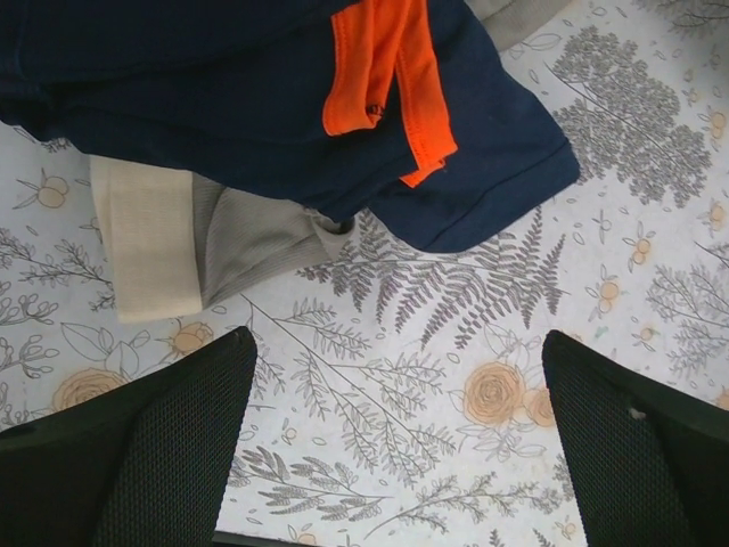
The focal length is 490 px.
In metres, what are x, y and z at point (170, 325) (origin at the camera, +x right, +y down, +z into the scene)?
(-0.098, 0.026, 0.258)

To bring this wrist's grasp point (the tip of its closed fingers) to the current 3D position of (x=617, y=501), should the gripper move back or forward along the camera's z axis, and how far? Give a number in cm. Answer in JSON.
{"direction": "back", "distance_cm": 5.5}

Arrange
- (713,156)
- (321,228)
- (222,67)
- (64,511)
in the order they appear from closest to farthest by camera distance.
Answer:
1. (64,511)
2. (222,67)
3. (321,228)
4. (713,156)

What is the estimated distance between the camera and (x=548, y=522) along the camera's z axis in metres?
0.310

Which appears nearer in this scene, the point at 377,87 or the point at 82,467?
the point at 82,467

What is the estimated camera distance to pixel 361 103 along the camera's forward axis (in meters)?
0.190

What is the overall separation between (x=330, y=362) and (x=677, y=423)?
211 mm

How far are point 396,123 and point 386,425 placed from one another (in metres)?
0.170

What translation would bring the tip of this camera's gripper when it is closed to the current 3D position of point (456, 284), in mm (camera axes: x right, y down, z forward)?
(42, -14, 131)

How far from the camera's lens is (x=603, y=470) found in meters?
0.101

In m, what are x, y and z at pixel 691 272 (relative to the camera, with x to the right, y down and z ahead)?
(0.218, 0.000, 0.306)

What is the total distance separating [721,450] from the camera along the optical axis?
0.062 meters

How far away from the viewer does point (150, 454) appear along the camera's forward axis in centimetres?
9.2

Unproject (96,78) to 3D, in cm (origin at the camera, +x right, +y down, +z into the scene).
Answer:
(-10.4, -7.6, 20.0)

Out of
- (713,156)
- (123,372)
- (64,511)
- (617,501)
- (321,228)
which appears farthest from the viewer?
(713,156)

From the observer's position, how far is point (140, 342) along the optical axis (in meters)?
0.256

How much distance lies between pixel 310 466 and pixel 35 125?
0.211 meters

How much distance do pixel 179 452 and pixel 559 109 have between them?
0.267 meters

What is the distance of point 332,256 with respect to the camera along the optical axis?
25.5 cm

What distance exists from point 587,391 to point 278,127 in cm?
15.5

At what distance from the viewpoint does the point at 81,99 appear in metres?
0.204

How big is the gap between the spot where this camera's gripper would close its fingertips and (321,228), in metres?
0.101

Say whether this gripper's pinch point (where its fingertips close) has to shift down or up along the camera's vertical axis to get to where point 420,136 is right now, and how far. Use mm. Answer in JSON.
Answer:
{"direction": "up", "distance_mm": 78}

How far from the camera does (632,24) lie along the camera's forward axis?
10.96 inches

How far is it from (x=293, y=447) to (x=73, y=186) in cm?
17.2

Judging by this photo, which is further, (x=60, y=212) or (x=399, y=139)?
(x=60, y=212)

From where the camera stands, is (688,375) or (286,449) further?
(688,375)
